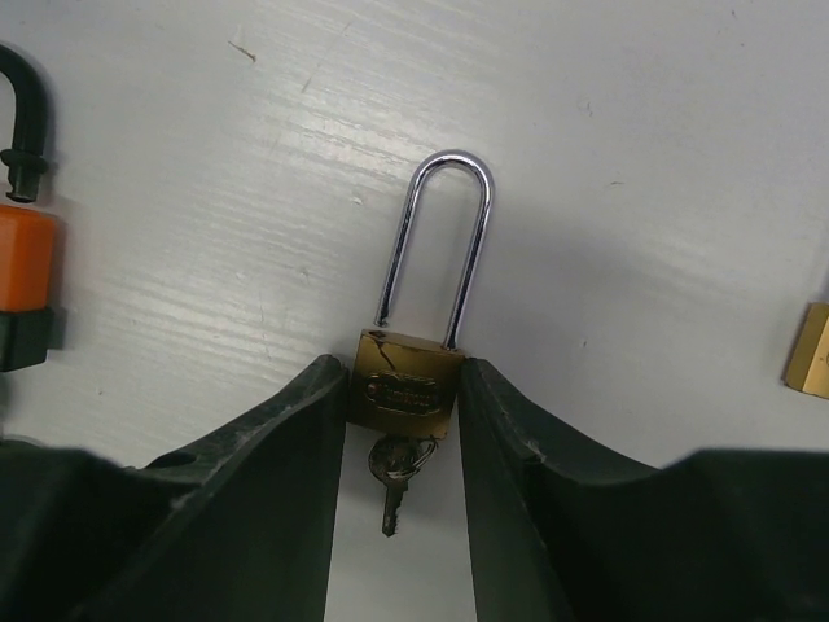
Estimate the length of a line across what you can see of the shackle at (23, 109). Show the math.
Actual span ≈ 3.9 cm
Opposite edges: (23, 58), (23, 202)
Span in pixels = 202 − 58 = 144 px
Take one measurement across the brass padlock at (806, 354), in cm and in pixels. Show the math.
Actual span ≈ 2.2 cm
Opposite edges: (806, 316), (806, 393)
Span in pixels = 393 − 316 = 77 px
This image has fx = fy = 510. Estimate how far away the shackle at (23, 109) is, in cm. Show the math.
Depth = focal length × actual span / span in pixels = 510 × 3.9 / 144 = 13.8 cm
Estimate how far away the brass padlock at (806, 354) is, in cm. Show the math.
Depth = focal length × actual span / span in pixels = 510 × 2.2 / 77 = 14.6 cm
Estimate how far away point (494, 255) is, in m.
0.15
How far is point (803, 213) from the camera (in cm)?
14.6
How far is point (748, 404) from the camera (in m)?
0.15
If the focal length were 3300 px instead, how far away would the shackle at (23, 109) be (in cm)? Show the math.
Depth = focal length × actual span / span in pixels = 3300 × 3.9 / 144 = 89.4 cm
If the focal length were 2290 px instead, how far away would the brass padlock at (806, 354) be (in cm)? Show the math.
Depth = focal length × actual span / span in pixels = 2290 × 2.2 / 77 = 65.4 cm
